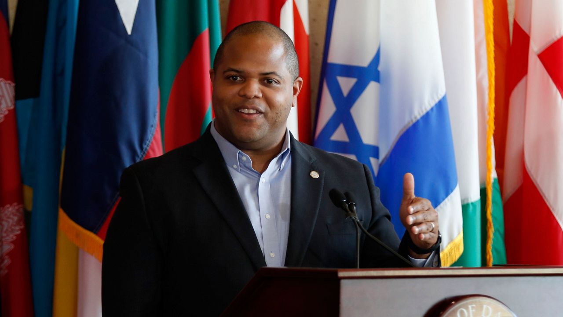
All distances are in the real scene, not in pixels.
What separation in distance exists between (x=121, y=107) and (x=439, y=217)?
1.58 meters

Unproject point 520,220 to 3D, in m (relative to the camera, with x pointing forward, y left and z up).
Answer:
(5.89, -1.23, -0.32)

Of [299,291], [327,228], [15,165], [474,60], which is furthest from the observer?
[474,60]

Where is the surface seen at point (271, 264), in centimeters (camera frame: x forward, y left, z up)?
(328, 3, -30)

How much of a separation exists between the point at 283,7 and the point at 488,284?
3.42 meters

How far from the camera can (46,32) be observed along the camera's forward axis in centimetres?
498

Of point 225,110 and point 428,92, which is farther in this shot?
point 428,92

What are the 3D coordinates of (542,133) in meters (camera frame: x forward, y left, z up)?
(5.70, -1.31, 0.12)

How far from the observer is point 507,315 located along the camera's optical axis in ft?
6.86

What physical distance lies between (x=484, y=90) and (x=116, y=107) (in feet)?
7.09

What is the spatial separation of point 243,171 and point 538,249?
8.20 feet

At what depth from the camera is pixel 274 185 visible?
3.57m

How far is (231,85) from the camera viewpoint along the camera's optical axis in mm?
3584

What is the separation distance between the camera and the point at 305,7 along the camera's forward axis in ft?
18.7

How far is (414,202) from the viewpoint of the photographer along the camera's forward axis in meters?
2.98

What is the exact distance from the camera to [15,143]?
4742 mm

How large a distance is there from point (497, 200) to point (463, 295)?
3.83 metres

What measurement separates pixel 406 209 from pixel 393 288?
3.33 ft

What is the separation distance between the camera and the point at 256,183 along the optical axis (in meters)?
3.54

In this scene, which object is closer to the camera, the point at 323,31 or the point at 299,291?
the point at 299,291

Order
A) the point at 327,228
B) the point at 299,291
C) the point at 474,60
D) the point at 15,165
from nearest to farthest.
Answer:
1. the point at 299,291
2. the point at 327,228
3. the point at 15,165
4. the point at 474,60

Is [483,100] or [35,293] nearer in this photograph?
[35,293]

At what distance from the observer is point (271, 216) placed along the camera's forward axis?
134 inches
